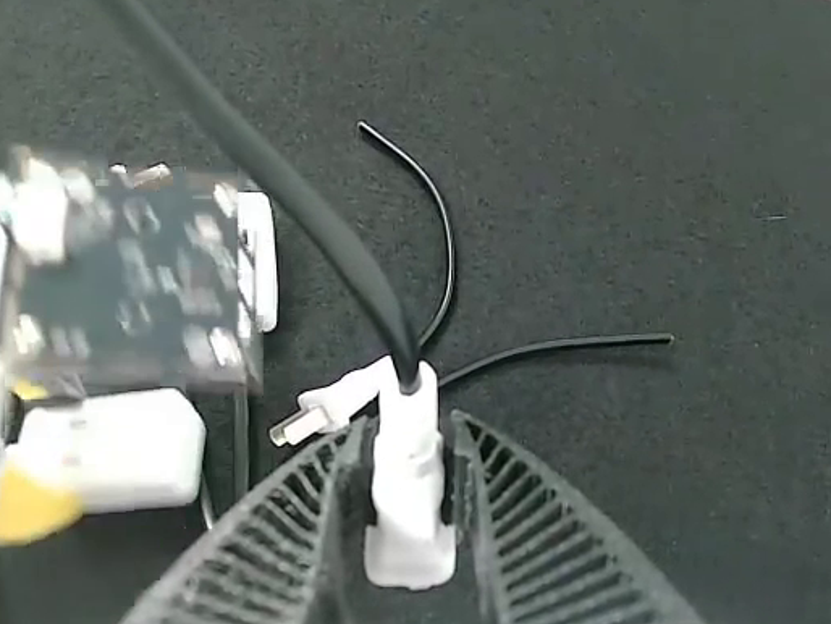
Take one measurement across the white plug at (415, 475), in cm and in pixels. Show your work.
True size: about 1.2 cm
Edge pixels: (372, 475), (443, 475)
Size in the image = 443 - 372 = 71 px
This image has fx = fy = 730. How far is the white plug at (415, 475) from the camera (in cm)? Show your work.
Depth = focal length * true size / size in the image = 730 * 1.2 / 71 = 12.3 cm
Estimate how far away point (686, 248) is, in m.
0.30
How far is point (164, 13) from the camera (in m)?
0.33
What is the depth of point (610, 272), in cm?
28.8
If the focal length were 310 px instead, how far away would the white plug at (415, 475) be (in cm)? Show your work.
Depth = focal length * true size / size in the image = 310 * 1.2 / 71 = 5.2 cm
